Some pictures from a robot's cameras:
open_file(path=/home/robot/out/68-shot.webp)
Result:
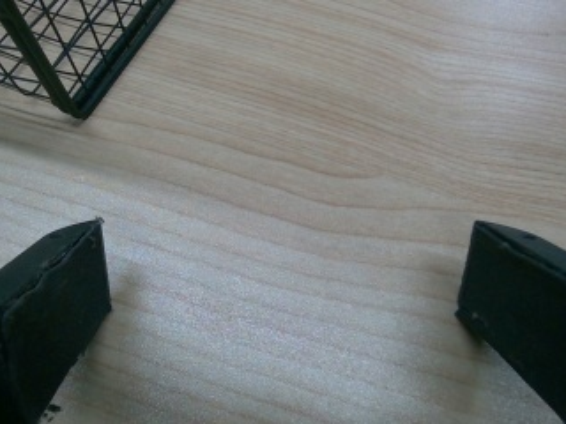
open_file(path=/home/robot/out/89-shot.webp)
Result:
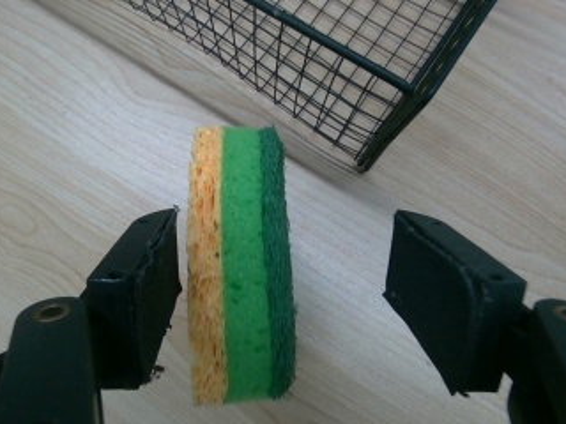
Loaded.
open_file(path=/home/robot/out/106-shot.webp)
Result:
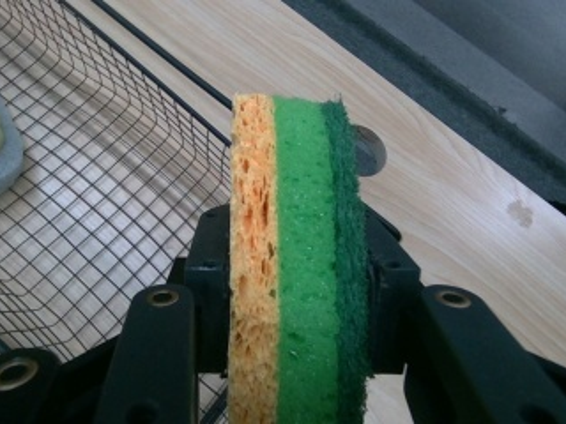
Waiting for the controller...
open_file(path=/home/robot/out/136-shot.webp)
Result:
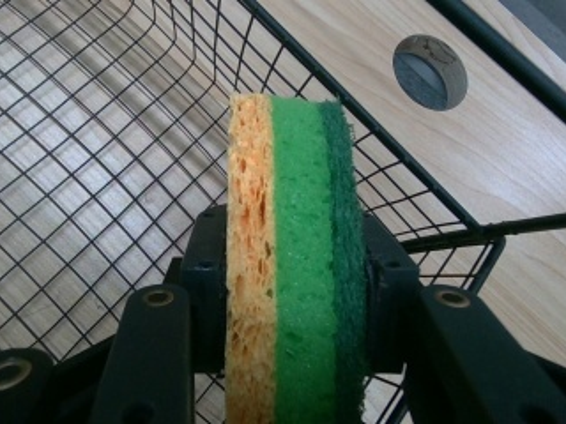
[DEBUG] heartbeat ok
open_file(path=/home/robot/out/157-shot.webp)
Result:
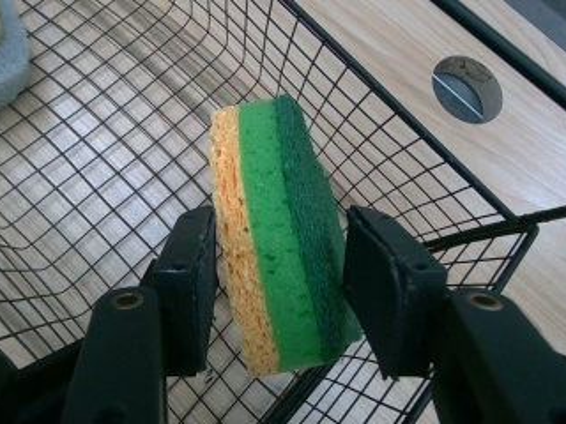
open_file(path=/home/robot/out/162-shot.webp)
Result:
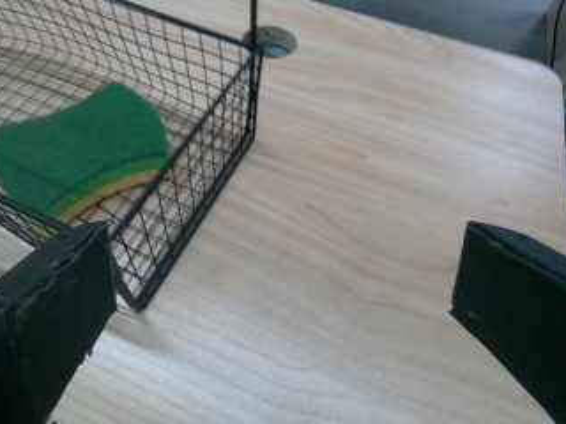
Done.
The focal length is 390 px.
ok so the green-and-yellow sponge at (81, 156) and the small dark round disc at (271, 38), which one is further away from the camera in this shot small dark round disc
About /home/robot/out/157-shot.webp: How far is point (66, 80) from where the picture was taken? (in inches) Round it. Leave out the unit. 7
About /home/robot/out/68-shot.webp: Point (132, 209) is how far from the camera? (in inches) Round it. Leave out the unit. 4
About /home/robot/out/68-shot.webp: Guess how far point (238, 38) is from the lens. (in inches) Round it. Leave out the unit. 6
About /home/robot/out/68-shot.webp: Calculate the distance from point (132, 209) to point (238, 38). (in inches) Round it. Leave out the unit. 3
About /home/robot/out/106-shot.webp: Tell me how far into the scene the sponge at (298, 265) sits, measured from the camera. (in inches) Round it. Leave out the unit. 3
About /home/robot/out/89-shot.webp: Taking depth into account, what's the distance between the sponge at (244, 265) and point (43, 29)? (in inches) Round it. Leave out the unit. 9
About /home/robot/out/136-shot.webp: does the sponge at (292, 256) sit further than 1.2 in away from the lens yes
